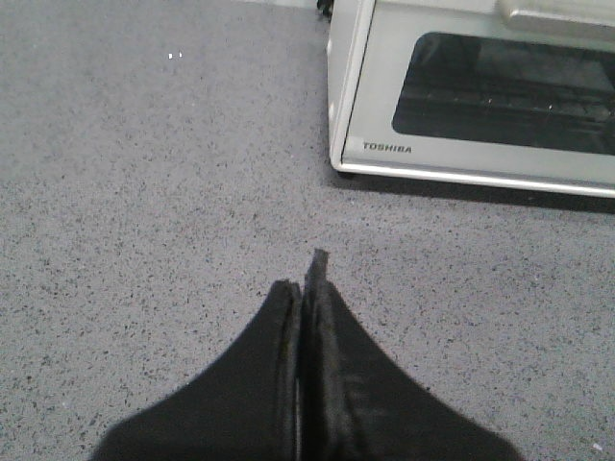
The distance from the surface at x=295, y=299 to the surface at x=575, y=276 is 13.3 inches.
From the lens, the surface at x=139, y=288 is about 12.9 inches away.
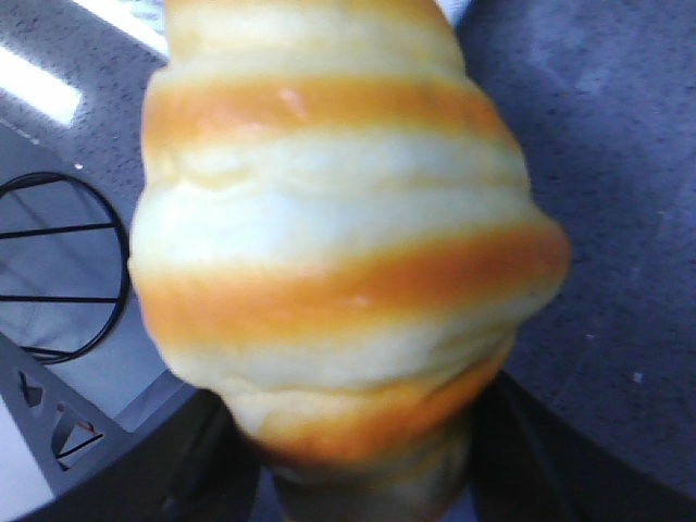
The distance from the surface at x=209, y=237 to the surface at x=337, y=450 is 1.4 inches.
From the lens, the surface at x=209, y=237 is about 2.9 inches away.
